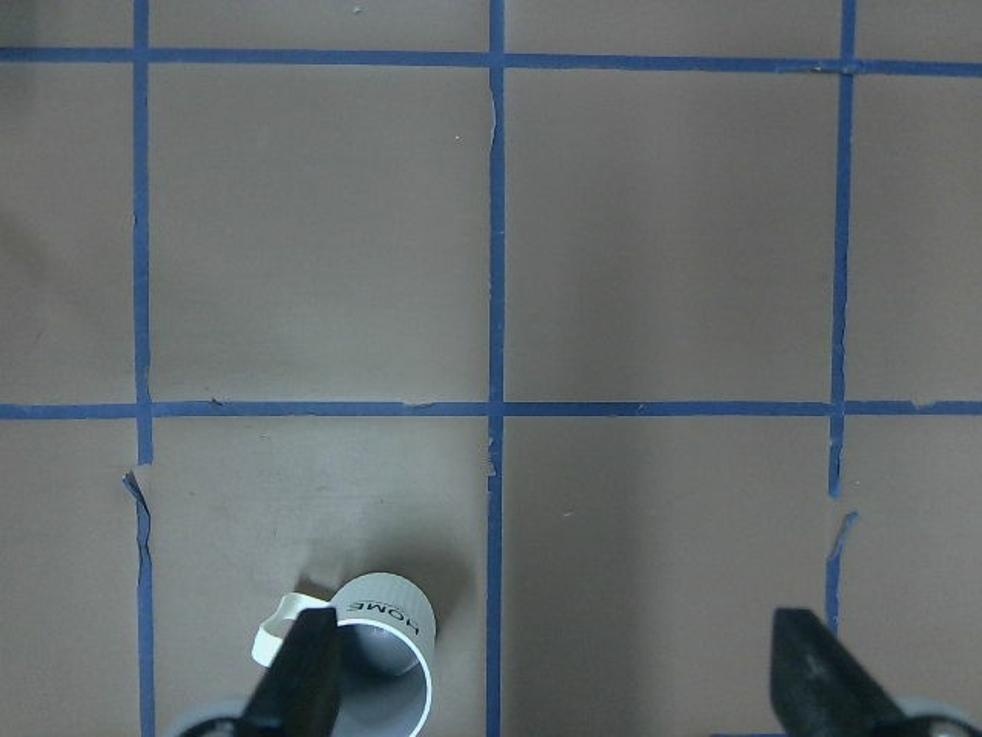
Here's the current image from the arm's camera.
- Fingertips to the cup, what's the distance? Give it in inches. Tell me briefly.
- Close to 10.7 inches.
